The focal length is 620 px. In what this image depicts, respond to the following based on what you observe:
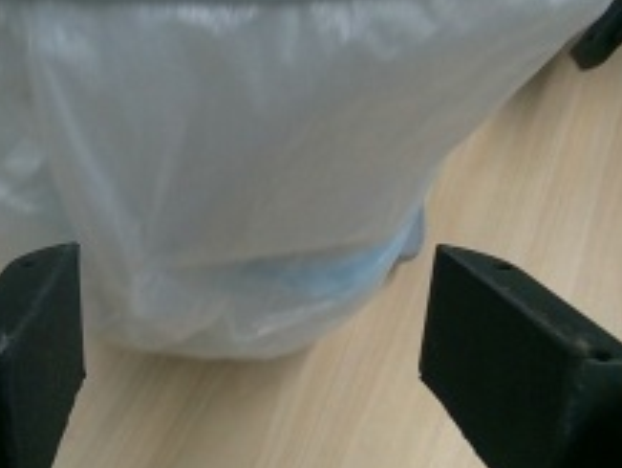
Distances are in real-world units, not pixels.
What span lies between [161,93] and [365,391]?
238mm

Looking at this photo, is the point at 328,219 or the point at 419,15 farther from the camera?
the point at 328,219

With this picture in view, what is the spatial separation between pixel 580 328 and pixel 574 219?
35.4 centimetres

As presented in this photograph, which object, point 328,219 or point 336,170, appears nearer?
point 336,170

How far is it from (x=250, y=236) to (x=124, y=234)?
0.040m

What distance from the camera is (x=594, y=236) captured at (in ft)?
1.330

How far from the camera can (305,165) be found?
17.0cm

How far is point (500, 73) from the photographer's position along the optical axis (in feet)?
0.564

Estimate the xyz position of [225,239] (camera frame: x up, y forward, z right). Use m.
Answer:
(-0.002, 0.187, -0.026)

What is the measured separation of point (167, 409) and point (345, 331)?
108 millimetres

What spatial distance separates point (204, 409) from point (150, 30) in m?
0.236

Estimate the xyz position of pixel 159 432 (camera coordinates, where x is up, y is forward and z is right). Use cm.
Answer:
(-10.4, 31.5, -8.0)

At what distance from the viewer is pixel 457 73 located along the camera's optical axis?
0.161 metres

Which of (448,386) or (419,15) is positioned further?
(419,15)

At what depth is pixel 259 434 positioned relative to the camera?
0.322 metres

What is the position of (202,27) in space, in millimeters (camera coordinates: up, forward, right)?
(45, 135, -24)

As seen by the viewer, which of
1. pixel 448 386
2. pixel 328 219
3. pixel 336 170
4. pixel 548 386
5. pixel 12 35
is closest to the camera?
pixel 548 386

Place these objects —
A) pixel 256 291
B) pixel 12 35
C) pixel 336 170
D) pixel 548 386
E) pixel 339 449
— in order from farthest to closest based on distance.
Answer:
pixel 339 449 > pixel 256 291 > pixel 336 170 > pixel 12 35 > pixel 548 386

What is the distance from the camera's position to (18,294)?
77 millimetres

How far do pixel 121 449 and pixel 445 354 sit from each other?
25.6cm

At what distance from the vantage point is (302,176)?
17.4cm

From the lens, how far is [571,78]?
1.545ft

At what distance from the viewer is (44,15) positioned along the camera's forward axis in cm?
13.1
